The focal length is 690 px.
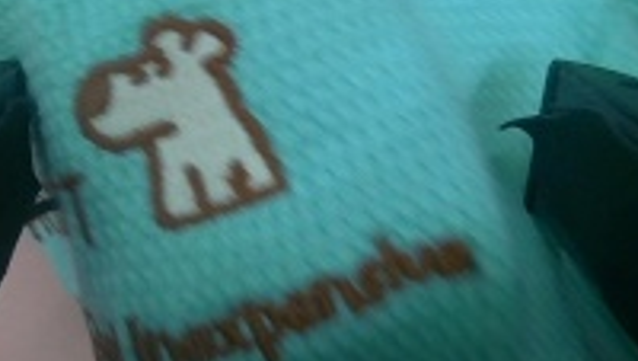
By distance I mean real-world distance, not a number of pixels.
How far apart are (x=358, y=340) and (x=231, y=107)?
3.0 centimetres

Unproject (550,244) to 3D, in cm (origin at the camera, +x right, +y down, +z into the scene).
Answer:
(3.0, 0.8, 9.8)

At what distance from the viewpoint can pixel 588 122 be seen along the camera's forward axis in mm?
88

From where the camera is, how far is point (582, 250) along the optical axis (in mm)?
92

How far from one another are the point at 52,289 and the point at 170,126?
73 mm

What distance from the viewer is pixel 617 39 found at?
11.1 centimetres

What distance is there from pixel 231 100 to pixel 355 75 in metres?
0.015

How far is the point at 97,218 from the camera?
0.082 metres

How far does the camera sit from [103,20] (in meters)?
0.083

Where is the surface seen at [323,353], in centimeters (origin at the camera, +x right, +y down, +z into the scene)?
(0.0, 1.9, 8.0)

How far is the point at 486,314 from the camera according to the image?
0.084m

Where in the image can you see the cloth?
(355, 17)

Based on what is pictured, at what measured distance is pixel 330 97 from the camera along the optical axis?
0.274ft

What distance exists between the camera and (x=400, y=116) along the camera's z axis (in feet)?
0.278
